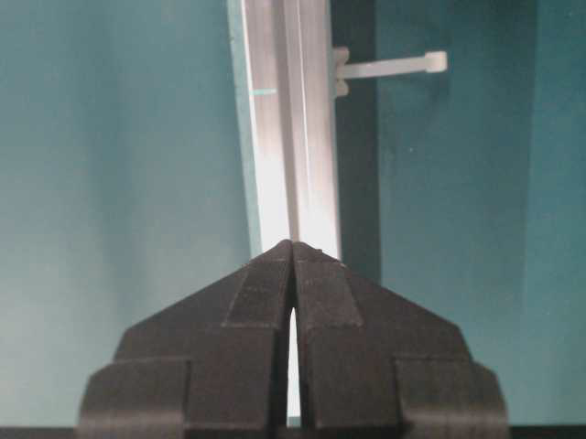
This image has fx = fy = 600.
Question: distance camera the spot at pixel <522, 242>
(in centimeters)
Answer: 28.5 centimeters

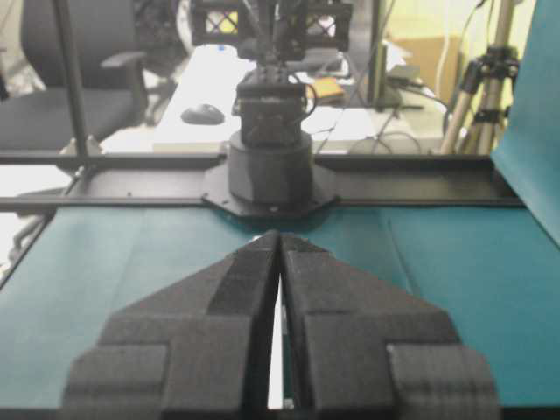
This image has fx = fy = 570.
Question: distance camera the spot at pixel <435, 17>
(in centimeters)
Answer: 246.1 centimeters

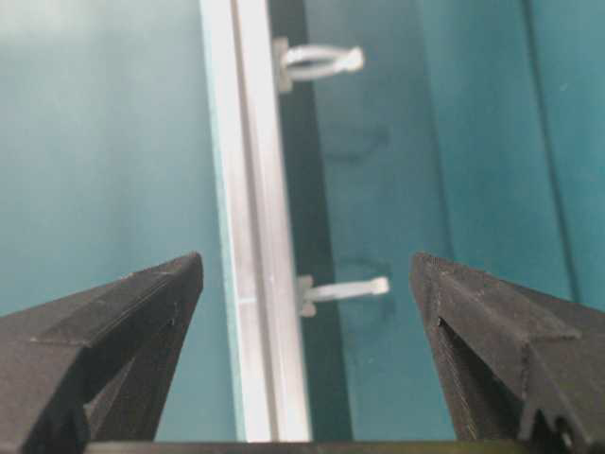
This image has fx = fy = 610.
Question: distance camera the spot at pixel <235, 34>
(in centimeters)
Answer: 32.0 centimeters

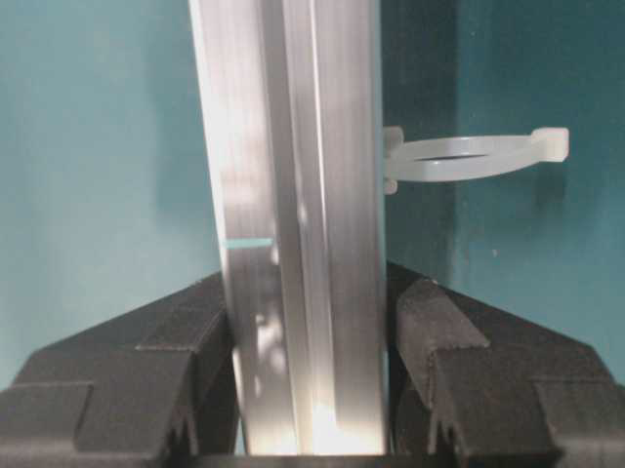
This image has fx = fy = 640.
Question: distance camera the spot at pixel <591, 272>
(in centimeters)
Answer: 18.6 centimeters

